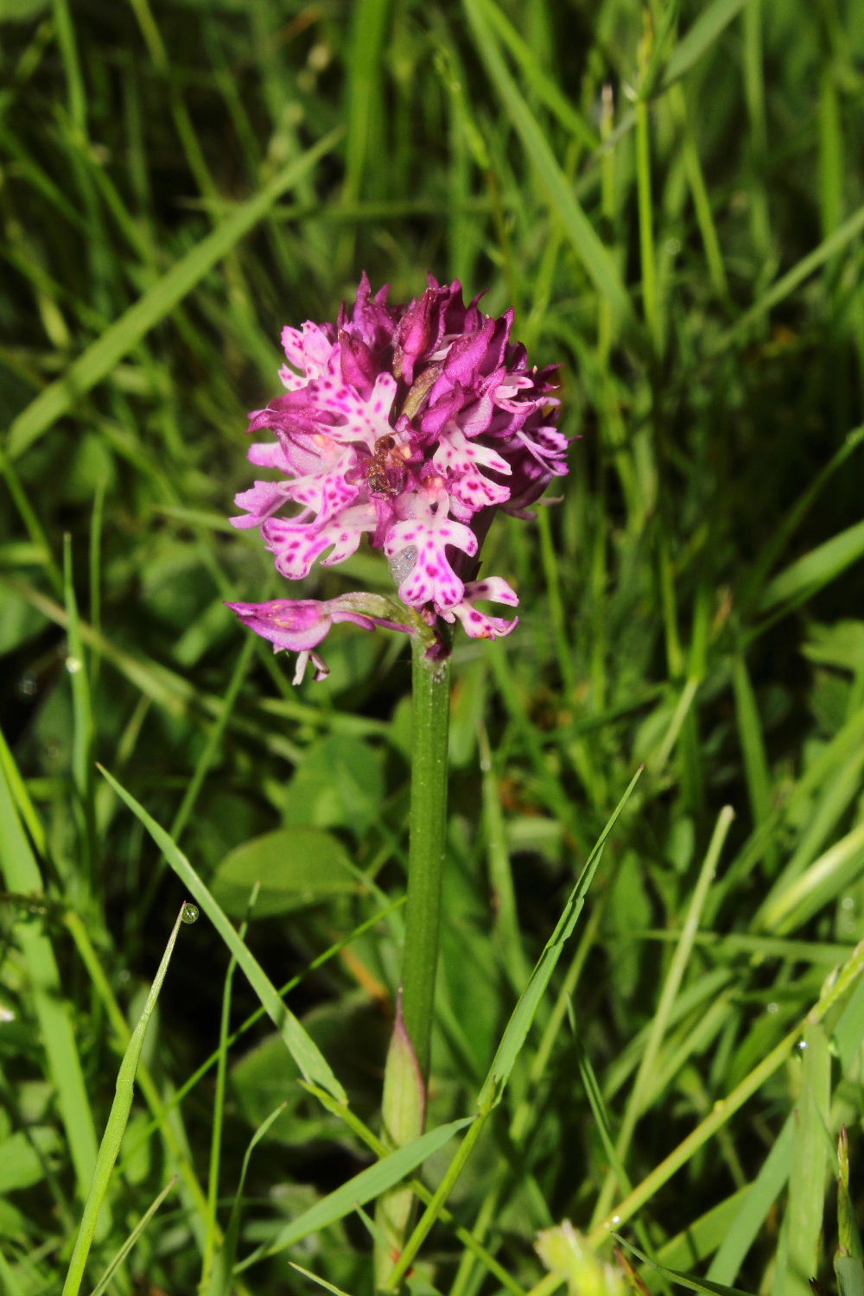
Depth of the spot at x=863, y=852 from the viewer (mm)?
around 206 mm

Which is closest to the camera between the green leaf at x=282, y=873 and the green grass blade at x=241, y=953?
the green grass blade

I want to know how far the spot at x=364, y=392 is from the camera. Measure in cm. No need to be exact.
around 16 cm

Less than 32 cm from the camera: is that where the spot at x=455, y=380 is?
yes

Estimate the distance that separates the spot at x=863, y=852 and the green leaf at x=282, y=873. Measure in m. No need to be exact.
around 0.07 m

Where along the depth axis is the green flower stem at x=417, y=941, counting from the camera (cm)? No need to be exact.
around 17 cm

